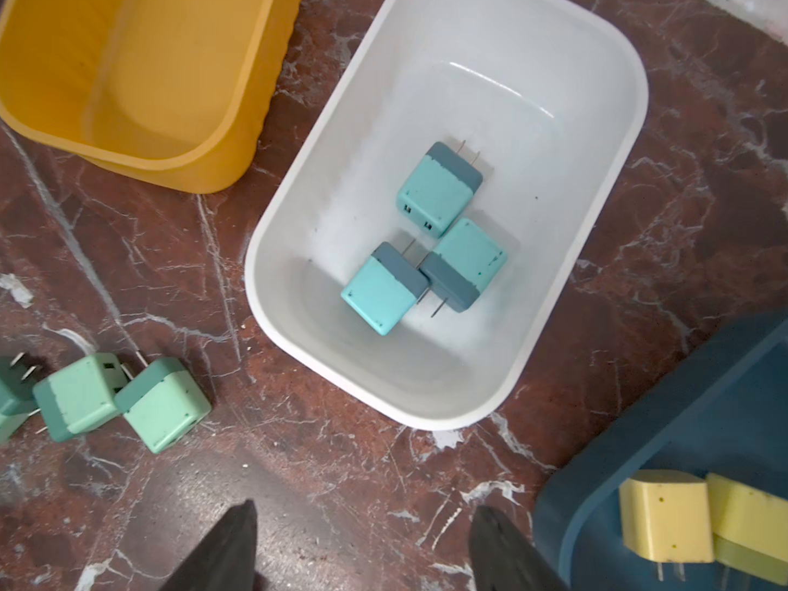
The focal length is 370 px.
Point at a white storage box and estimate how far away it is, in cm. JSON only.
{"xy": [608, 170], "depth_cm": 20.1}
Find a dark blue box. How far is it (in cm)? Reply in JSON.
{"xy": [585, 504], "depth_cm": 18.7}
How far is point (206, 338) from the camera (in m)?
0.269
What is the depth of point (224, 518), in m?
0.086
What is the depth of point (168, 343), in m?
0.270
